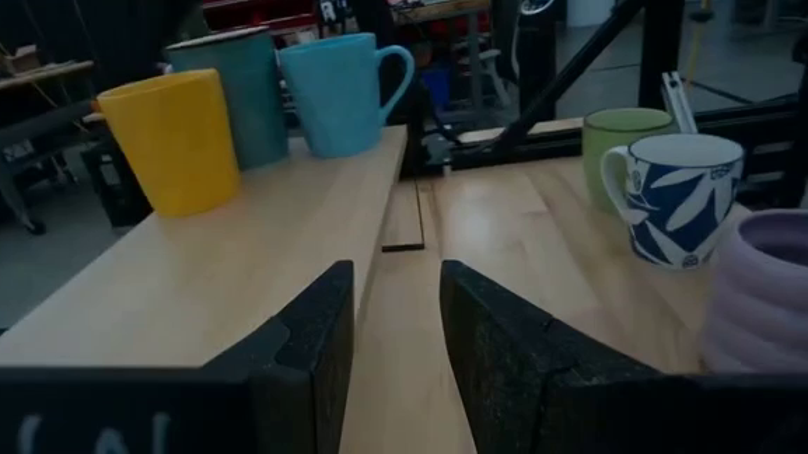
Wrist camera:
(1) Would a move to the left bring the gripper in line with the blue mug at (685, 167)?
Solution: No.
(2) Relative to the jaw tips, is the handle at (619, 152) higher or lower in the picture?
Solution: Higher.
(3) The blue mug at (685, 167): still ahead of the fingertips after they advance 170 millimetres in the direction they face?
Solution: Yes.
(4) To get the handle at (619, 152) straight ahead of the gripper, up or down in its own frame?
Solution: Down.
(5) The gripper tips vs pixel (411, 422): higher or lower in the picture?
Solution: Higher.
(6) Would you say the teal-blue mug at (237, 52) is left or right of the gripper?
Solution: Left.
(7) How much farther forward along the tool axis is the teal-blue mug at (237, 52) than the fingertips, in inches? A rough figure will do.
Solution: 12 inches.
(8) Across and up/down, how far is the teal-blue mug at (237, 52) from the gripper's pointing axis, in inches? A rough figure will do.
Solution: Left by 5 inches, up by 2 inches.
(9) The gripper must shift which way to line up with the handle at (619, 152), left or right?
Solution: Right.
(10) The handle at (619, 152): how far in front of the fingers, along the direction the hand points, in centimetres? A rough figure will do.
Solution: 33 centimetres.
